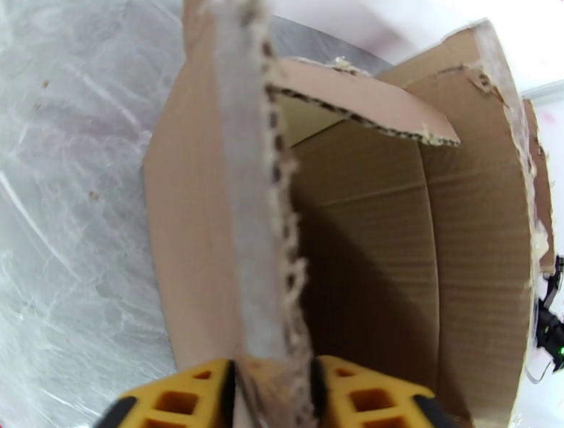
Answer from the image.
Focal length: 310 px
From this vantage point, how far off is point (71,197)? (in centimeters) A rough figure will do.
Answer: 20
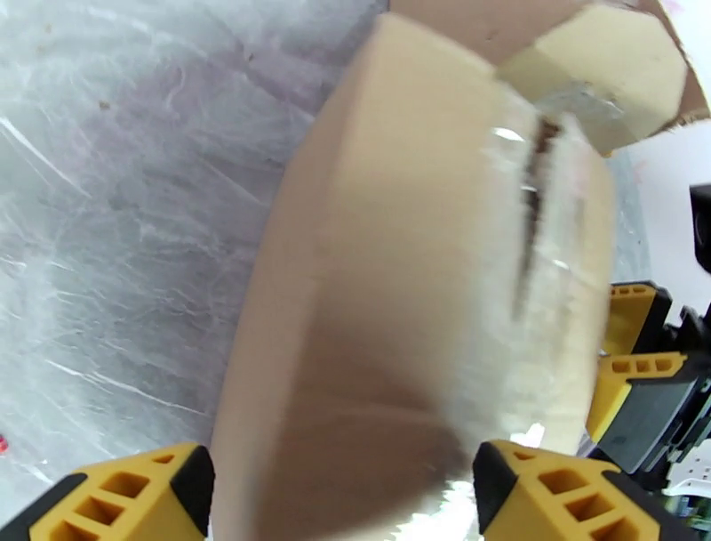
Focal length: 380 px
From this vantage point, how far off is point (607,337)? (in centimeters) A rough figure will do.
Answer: 20
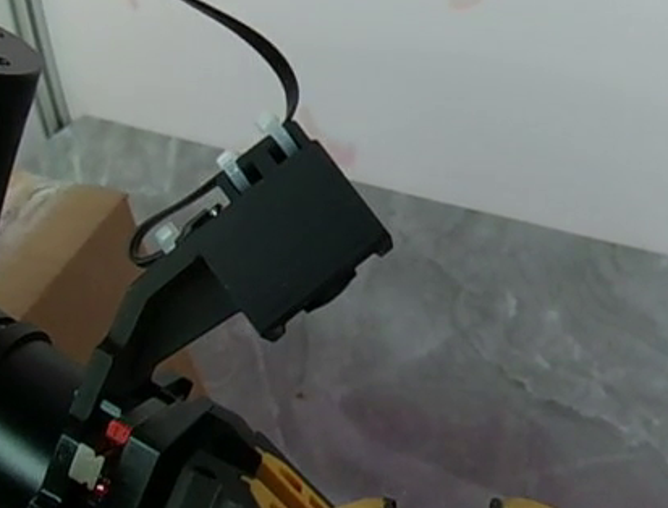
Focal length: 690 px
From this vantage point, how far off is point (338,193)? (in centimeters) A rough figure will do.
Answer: 16
